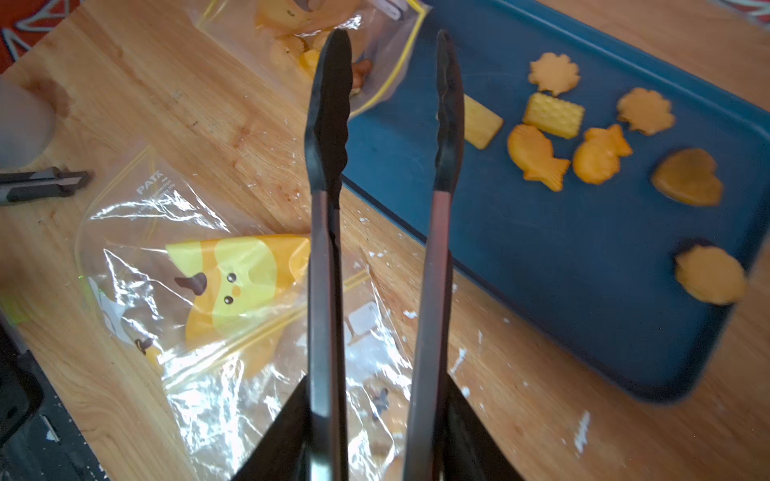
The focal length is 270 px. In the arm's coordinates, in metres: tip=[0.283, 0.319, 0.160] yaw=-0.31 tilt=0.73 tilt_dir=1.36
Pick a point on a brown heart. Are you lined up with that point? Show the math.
Brown heart: at (685, 181)
Spot straight below the gripper: (392, 343)
Error right in the picture ≈ 0.251 m
Error up in the picture ≈ 0.128 m
Picture right, in the arm's axes = (cos(yaw), sin(yaw)) = (cos(-0.31), sin(-0.31)) = (0.952, -0.305)
Picture up, in the arm's axes = (-sin(yaw), cos(yaw)) = (0.305, 0.952)
Move = error right × picture right + error up × picture up = 0.251 × (0.952, -0.305) + 0.128 × (0.305, 0.952) = (0.278, 0.045) m
New position = tip + move = (0.283, 0.319) + (0.278, 0.045) = (0.561, 0.364) m
Length of the move = √(0.278² + 0.045²) = 0.282 m
Lined up (within 0.02 m)? 0.282 ≥ 0.02, so no
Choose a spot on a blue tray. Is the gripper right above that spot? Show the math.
Blue tray: at (570, 253)
Spot straight below the gripper: (392, 343)
Error right in the picture ≈ 0.156 m
Error up in the picture ≈ 0.072 m
Picture right, in the arm's axes = (cos(yaw), sin(yaw)) = (cos(-0.31), sin(-0.31)) = (0.952, -0.305)
Picture up, in the arm's axes = (-sin(yaw), cos(yaw)) = (0.305, 0.952)
Move = error right × picture right + error up × picture up = 0.156 × (0.952, -0.305) + 0.072 × (0.305, 0.952) = (0.170, 0.021) m
New position = tip + move = (0.283, 0.319) + (0.170, 0.021) = (0.453, 0.340) m
Length of the move = √(0.170² + 0.021²) = 0.171 m
Lined up (within 0.02 m)? 0.171 ≥ 0.02, so no
